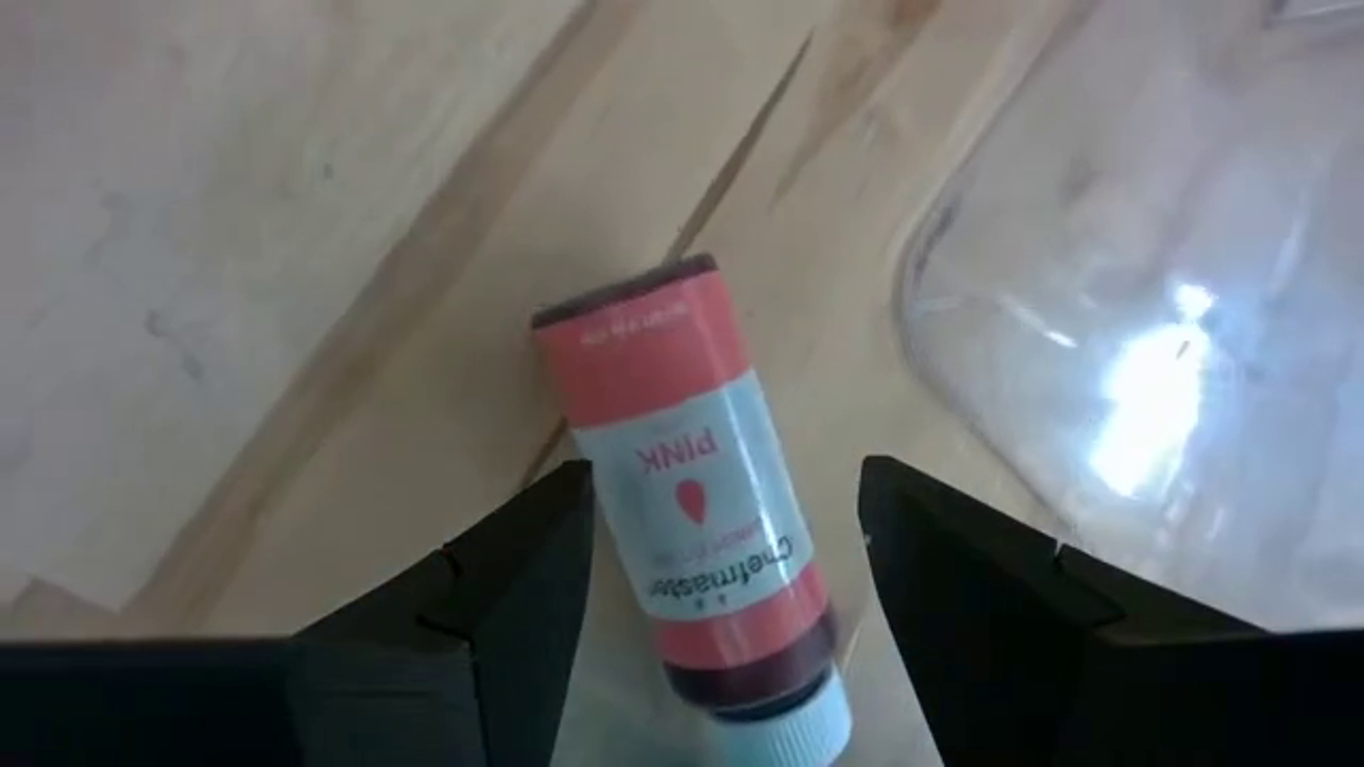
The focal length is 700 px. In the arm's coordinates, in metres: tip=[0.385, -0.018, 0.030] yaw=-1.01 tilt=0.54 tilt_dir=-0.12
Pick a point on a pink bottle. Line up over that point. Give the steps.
Pink bottle: pixel (661, 393)
Spot straight below the gripper: (743, 495)
Gap right in the image ≈ -0.014 m
Gap up in the image ≈ 0.016 m
Image right, in the arm's axes = (cos(yaw), sin(yaw)) = (cos(-1.01), sin(-1.01)) = (0.532, -0.847)
Image up, in the arm's axes = (-sin(yaw), cos(yaw)) = (0.847, 0.532)
Move = gap right * image right + gap up * image up = -0.014 * (0.532, -0.847) + 0.016 * (0.847, 0.532) = (0.006, 0.020) m
New position = tip + move = (0.385, -0.018) + (0.006, 0.020) = (0.391, 0.002) m
Distance to move = sqrt(0.006^2 + 0.020^2) = 0.021 m
Lined up before the move (within 0.02 m)? 0.021 >= 0.02, so no
